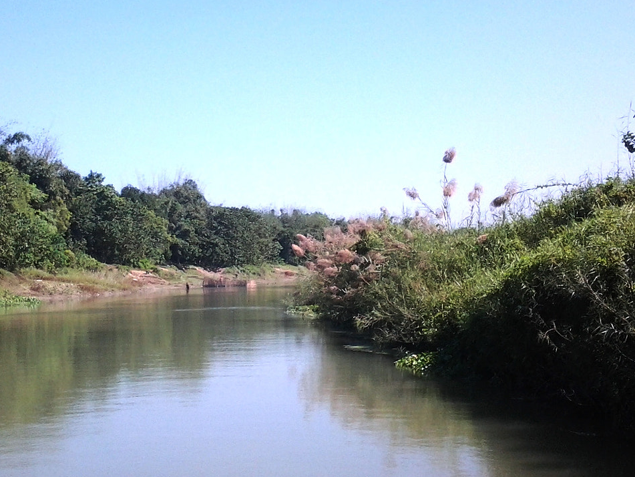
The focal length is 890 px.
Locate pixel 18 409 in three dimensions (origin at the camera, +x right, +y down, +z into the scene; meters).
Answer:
(-4.22, 2.42, 12.31)

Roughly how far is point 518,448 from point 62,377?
8.64 metres

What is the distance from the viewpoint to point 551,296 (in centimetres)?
1202

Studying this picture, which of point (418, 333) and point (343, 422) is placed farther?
point (418, 333)

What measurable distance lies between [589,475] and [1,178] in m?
44.3

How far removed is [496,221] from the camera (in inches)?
801

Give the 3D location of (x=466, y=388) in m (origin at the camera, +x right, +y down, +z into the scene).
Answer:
(2.37, 2.40, 14.58)

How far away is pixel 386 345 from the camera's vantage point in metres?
20.5

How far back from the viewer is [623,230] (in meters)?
10.8

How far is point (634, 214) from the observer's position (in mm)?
10998

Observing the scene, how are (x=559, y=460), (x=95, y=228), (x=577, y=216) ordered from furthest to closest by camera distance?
1. (x=95, y=228)
2. (x=577, y=216)
3. (x=559, y=460)

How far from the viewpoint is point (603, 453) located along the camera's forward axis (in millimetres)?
10007

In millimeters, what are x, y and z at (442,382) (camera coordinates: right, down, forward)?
(2086, 2421, 15265)

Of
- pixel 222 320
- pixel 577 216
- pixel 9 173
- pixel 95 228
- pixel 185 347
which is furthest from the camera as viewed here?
pixel 95 228

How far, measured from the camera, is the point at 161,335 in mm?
24061

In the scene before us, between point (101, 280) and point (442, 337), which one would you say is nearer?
point (442, 337)

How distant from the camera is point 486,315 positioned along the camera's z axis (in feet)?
46.1

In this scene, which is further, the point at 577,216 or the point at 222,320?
the point at 222,320

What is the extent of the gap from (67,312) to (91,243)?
27550 millimetres

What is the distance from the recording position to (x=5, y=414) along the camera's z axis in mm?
11940

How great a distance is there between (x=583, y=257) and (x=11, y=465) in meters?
7.06

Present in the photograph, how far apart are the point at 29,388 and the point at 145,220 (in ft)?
176

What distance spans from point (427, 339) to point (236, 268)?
191 feet
